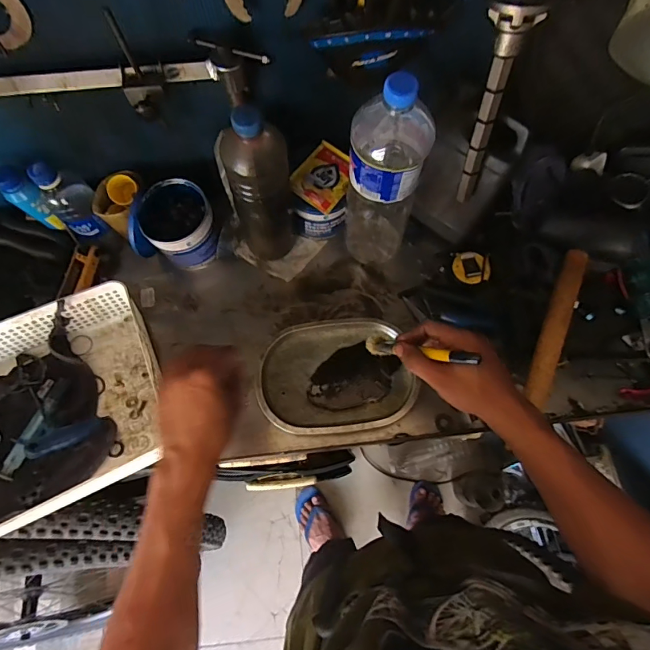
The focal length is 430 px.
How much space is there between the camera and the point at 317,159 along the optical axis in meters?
0.610

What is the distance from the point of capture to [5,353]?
594 millimetres

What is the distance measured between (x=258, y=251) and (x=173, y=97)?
224 millimetres

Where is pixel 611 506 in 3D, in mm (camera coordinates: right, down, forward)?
(258, 164, 387)

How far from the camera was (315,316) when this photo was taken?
64.7 centimetres

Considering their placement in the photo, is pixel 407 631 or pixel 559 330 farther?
pixel 559 330

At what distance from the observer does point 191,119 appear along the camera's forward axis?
0.547 metres

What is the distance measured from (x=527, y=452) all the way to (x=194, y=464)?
12.86 inches

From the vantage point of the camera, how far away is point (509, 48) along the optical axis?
0.419m

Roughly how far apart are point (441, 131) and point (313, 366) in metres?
0.367

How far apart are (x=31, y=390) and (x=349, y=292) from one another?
1.519 feet

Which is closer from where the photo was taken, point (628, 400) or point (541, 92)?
point (541, 92)

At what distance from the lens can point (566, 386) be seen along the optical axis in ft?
1.938

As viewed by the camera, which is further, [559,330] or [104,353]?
[104,353]

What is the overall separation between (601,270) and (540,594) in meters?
0.413

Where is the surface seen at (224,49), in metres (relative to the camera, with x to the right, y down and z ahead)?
(-0.107, -0.291, 0.448)

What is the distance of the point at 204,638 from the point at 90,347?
107.5 centimetres

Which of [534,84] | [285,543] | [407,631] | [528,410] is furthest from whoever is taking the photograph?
[285,543]

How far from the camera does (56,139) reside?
0.542 meters

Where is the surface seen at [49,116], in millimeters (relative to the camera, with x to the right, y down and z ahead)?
(-336, -255, 516)

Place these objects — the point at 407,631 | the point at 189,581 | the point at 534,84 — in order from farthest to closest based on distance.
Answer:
the point at 534,84, the point at 189,581, the point at 407,631

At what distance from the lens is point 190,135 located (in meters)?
0.566

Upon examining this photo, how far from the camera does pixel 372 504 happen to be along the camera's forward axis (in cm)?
134.1
